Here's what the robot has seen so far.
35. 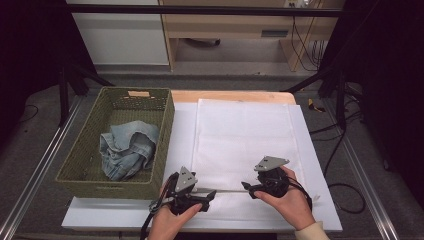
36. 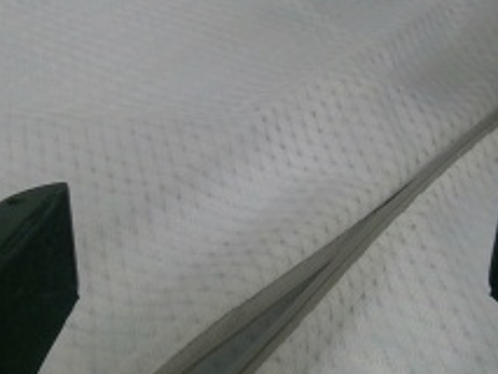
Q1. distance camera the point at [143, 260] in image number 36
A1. Somewhere near 16.8cm.

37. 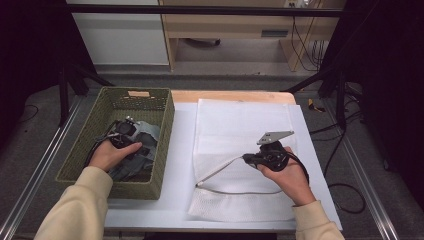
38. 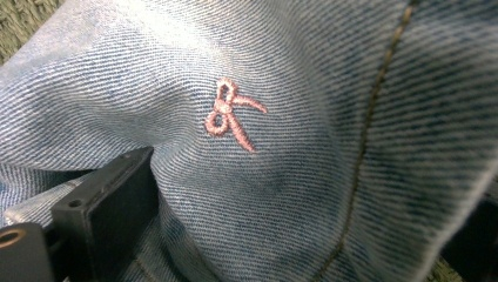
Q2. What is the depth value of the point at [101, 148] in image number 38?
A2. Estimated at 8.1cm.

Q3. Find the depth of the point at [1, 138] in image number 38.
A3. 7.0cm.

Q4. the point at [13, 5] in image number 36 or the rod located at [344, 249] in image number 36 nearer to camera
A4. The rod located at [344, 249] in image number 36 is nearer.

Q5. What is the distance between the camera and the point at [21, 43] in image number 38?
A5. Approximately 16.1cm.

